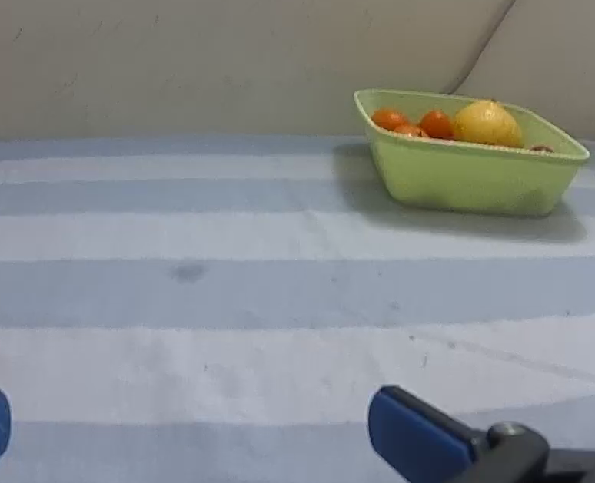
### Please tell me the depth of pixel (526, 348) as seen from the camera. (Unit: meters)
0.287

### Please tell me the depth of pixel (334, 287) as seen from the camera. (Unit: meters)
0.322

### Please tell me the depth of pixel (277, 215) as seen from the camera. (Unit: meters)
0.394

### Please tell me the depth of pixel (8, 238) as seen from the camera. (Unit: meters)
0.341

